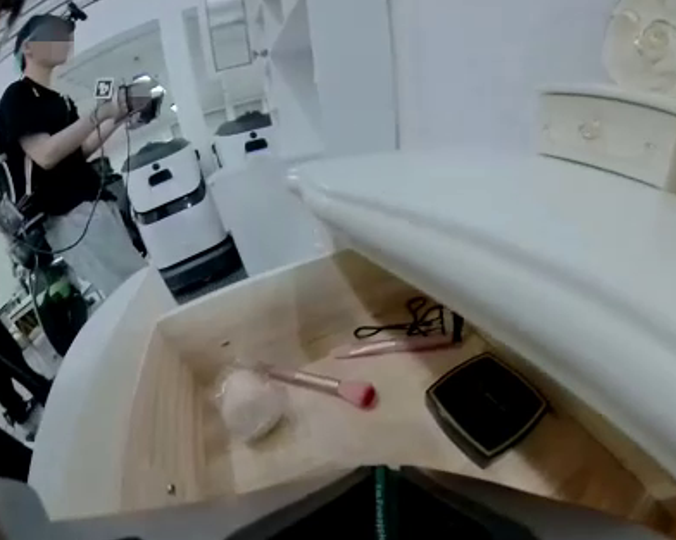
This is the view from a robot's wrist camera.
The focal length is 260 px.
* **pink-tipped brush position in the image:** (321, 385)
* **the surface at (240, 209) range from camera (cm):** 80.9
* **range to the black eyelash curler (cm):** 22.7
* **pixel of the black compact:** (487, 402)
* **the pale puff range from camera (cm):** 15.6
